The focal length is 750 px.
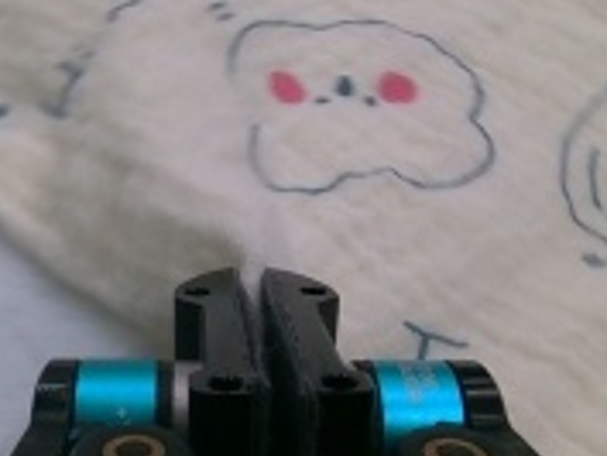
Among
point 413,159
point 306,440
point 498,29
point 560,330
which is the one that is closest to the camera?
point 306,440

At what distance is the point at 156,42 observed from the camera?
6.47 inches

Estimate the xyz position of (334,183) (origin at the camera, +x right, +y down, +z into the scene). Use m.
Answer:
(0.005, -0.008, 0.146)

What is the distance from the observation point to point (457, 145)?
157 millimetres

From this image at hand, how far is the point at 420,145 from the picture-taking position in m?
0.15

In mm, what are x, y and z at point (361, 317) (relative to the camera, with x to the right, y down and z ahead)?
(9, 15, 128)

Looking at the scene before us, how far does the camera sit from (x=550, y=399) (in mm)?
124

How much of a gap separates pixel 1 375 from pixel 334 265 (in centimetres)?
6.0

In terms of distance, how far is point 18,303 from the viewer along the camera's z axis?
0.12m

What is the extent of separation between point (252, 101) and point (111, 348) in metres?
0.07

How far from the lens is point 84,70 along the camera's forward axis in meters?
0.16

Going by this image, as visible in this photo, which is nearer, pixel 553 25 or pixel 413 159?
pixel 413 159

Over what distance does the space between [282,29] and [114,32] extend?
37 mm

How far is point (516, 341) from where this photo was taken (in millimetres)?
130

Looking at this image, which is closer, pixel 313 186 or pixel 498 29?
pixel 313 186

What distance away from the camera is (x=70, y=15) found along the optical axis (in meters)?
0.17

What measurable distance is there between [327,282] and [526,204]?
44mm

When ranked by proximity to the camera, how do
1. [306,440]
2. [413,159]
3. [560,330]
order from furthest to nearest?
[413,159] > [560,330] > [306,440]

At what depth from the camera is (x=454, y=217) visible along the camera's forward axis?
0.476ft

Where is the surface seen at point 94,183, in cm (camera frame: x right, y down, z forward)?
(-3.9, -0.8, 13.6)

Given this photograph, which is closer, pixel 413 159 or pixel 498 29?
pixel 413 159

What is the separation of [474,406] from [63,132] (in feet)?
0.32

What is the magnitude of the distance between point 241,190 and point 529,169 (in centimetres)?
5.7
